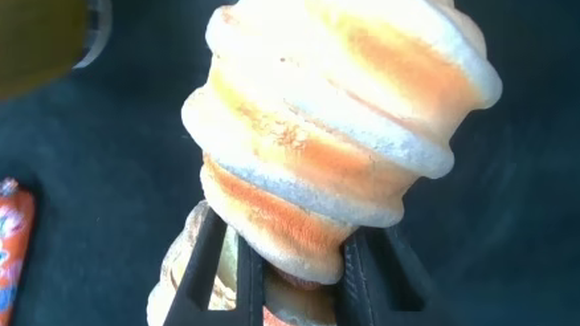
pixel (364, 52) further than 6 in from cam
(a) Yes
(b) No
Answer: (b) No
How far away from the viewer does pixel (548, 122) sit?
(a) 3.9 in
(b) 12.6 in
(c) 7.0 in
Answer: (c) 7.0 in
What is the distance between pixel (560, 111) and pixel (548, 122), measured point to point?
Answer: 0.2 in
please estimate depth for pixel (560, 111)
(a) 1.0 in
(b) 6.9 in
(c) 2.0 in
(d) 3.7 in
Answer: (b) 6.9 in
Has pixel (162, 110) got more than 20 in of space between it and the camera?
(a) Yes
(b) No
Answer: (b) No
